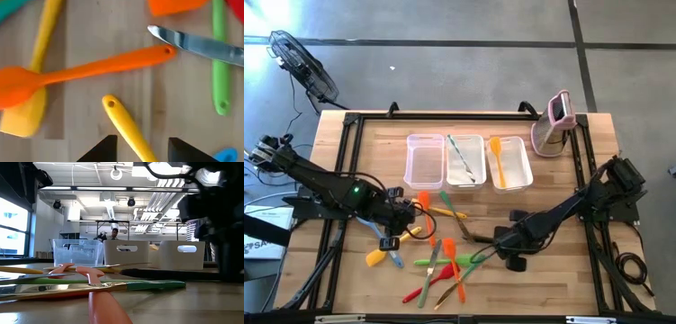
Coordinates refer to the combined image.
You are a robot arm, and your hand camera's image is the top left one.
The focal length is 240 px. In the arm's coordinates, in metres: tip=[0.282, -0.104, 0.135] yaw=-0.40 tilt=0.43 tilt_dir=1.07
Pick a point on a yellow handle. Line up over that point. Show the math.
Yellow handle: pixel (137, 147)
Going straight down, the gripper lands at: (126, 139)
Error right in the image ≈ 0.011 m
Error up in the image ≈ -0.008 m
Image right, in the arm's axes = (cos(yaw), sin(yaw)) = (cos(-0.40), sin(-0.40)) = (0.921, -0.389)
Image up, in the arm's axes = (-sin(yaw), cos(yaw)) = (0.389, 0.921)
Move = error right × image right + error up × image up = 0.011 × (0.921, -0.389) + (-0.008) × (0.389, 0.921) = (0.007, -0.012) m
Goal = tip + move = (0.282, -0.104) + (0.007, -0.012) = (0.289, -0.116) m
Length of the move = √(0.007² + (-0.012)²) = 0.014 m
Lined up already (within 0.02 m)? 0.014 < 0.02, so yes
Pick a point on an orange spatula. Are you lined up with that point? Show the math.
Orange spatula: pixel (33, 79)
Going straight down, the gripper lands at: (126, 139)
Error right in the image ≈ -0.091 m
Error up in the image ≈ 0.058 m
Image right, in the arm's axes = (cos(yaw), sin(yaw)) = (cos(-0.40), sin(-0.40)) = (0.921, -0.389)
Image up, in the arm's axes = (-sin(yaw), cos(yaw)) = (0.389, 0.921)
Move = error right × image right + error up × image up = -0.091 × (0.921, -0.389) + 0.058 × (0.389, 0.921) = (-0.061, 0.089) m
Goal = tip + move = (0.282, -0.104) + (-0.061, 0.089) = (0.221, -0.015) m
Length of the move = √((-0.061)² + 0.089²) = 0.108 m
Lined up (within 0.02 m)? 0.108 ≥ 0.02, so no
